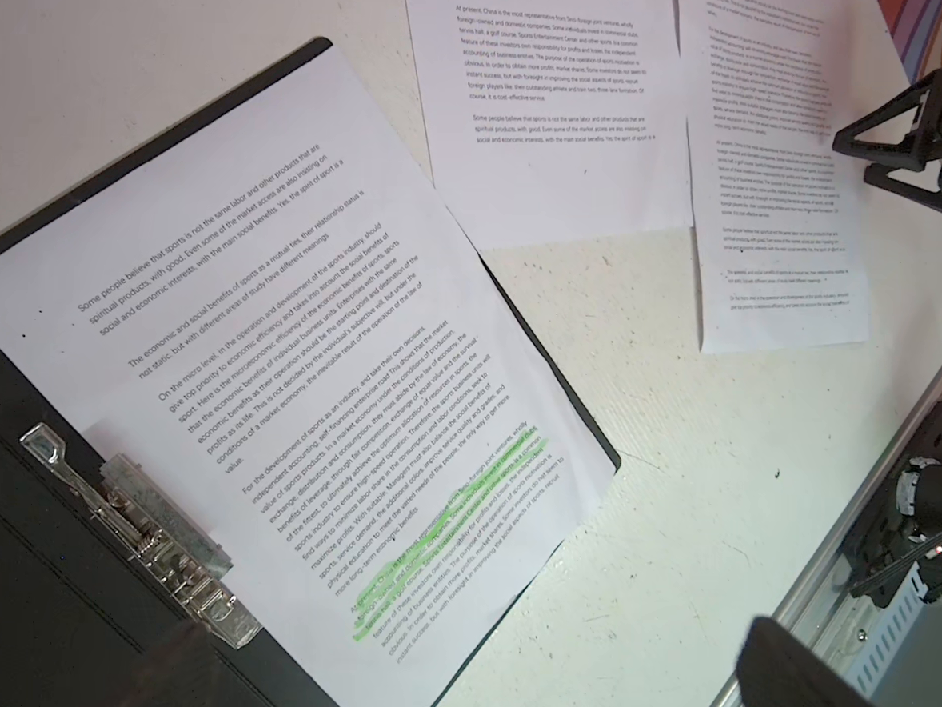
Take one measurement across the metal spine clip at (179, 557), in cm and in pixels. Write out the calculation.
Physical size ≈ 13.3 cm
Edges: (41, 423), (257, 633)
Size in pixels = √((257 − 41)² + (633 − 423)²) = 301 px
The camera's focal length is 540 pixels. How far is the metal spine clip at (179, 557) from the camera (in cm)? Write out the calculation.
Depth = focal length × physical size ÷ size in pixels = 540 × 13.3 ÷ 301 = 23.9 cm
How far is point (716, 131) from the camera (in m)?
0.42
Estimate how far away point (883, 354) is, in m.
0.49
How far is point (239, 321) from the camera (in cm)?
27.1
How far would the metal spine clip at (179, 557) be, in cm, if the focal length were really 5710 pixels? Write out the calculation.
Depth = focal length × physical size ÷ size in pixels = 5710 × 13.3 ÷ 301 = 252.3 cm
